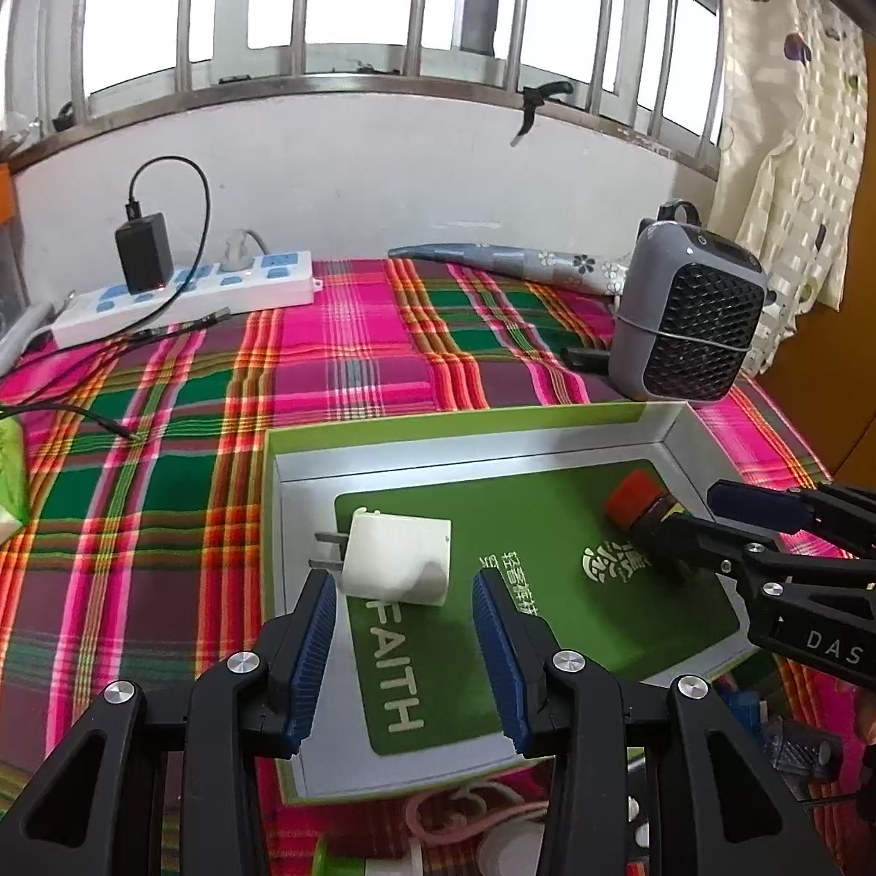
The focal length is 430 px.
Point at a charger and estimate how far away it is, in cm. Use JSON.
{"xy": [399, 558], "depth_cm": 15.5}
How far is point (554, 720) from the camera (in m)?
0.065
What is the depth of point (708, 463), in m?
0.202
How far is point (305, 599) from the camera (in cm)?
10.2
